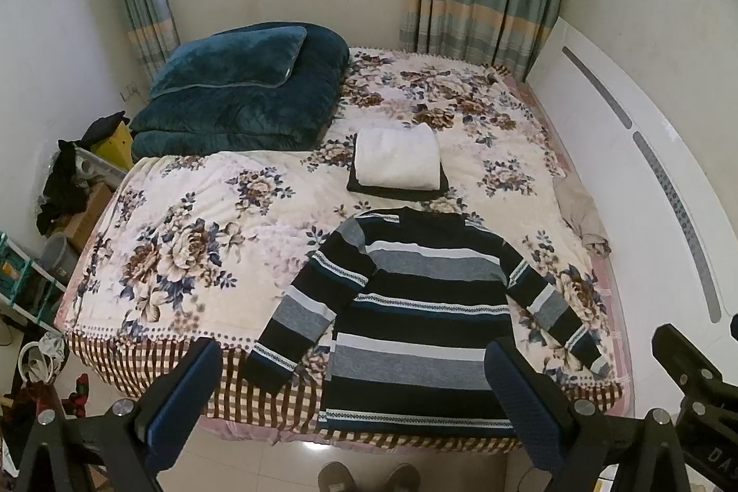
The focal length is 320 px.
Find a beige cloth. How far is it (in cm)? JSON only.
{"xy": [583, 216], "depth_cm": 86.9}
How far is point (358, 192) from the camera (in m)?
0.944
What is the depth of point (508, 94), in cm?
126.7
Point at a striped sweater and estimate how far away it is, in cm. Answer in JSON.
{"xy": [417, 309], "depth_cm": 73.2}
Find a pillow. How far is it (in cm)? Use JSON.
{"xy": [233, 58], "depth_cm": 104.4}
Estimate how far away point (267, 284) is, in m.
0.778
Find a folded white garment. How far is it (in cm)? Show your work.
Location: (398, 155)
Edge pixels: (354, 156), (439, 156)
Size in pixels = 439 - 354 = 85 px
Physical size ≈ 24.3 cm
Depth = focal length × physical size / size in pixels = 320 × 24.3 / 85 = 91.5 cm
